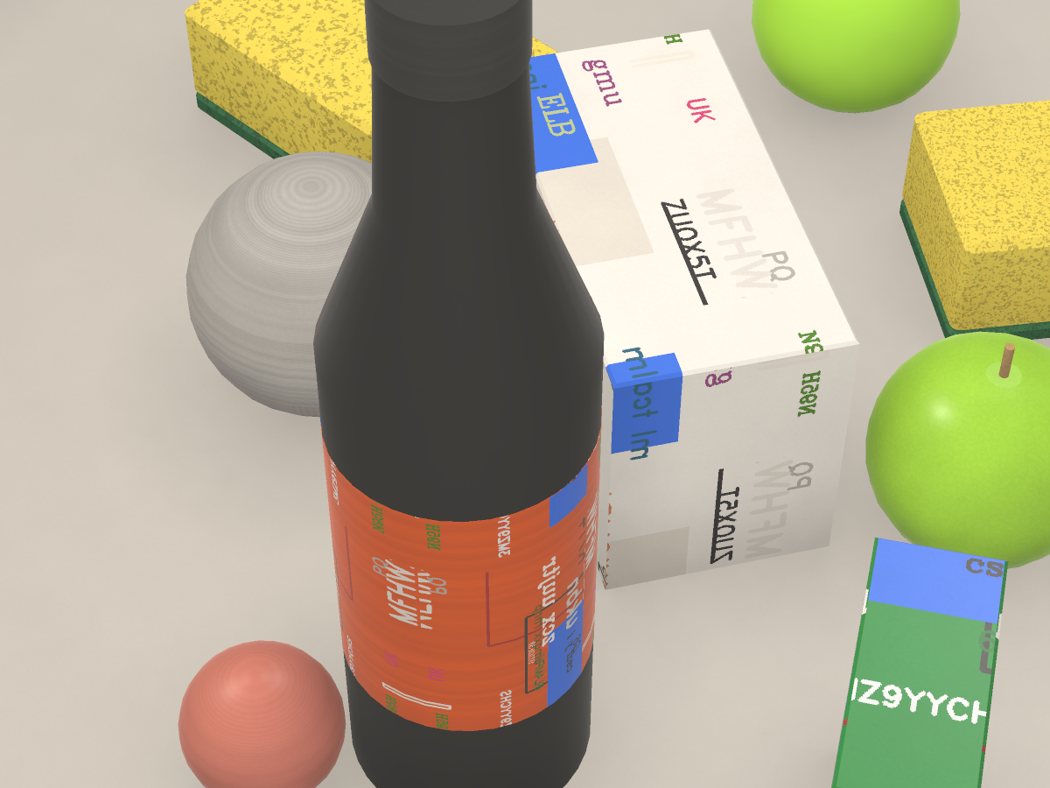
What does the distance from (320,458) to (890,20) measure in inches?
8.57

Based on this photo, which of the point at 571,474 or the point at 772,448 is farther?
the point at 772,448

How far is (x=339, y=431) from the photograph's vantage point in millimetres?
471

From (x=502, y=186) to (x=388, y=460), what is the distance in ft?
0.218

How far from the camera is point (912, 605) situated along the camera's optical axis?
498 mm

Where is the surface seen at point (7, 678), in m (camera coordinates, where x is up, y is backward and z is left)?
(-0.072, -0.587, 0.132)

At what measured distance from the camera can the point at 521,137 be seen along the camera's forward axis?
42.6cm

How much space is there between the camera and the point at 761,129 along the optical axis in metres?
0.730

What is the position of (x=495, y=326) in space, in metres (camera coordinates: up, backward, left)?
(0.013, -0.445, 0.006)

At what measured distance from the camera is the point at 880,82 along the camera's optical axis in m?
0.704

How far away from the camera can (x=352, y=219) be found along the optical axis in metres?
0.601

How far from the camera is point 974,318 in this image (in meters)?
0.656

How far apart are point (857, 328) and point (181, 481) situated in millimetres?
199

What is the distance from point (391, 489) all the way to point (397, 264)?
5.3 centimetres

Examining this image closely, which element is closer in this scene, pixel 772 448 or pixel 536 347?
pixel 536 347

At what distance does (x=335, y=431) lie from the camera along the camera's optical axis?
47.3 centimetres
